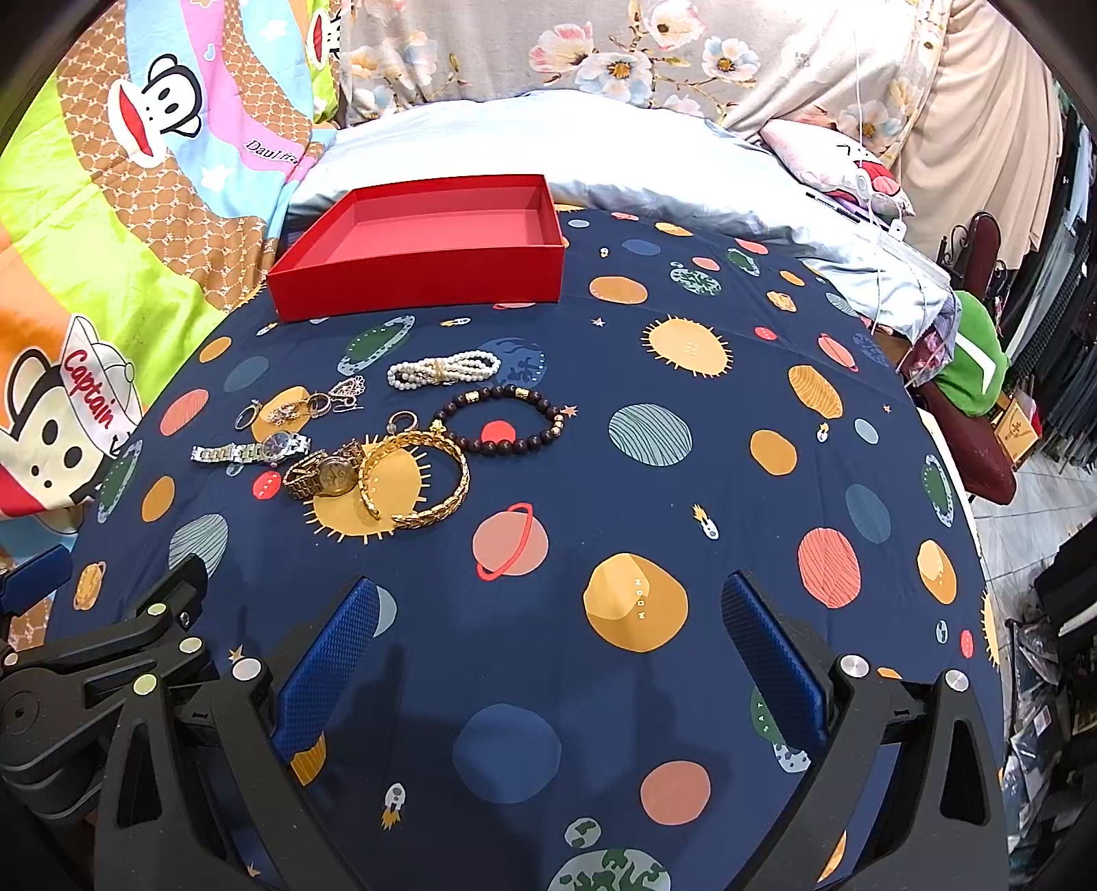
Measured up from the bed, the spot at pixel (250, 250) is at 1.6 centimeters.
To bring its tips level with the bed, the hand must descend 5.3 centimeters.
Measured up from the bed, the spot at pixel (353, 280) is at 3.2 centimeters.
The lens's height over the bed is 17.8 centimeters.
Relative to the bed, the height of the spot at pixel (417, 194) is 2.8 centimeters.
